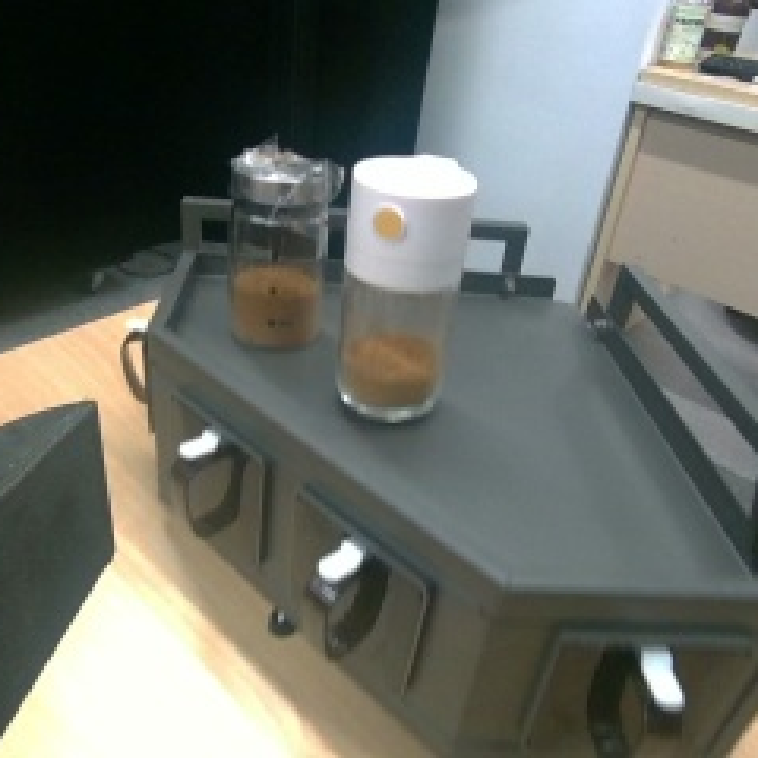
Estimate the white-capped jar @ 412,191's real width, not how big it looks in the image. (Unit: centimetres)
5.6cm
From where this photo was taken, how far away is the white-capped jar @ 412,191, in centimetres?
30.8cm
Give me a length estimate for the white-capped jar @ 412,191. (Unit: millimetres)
137mm
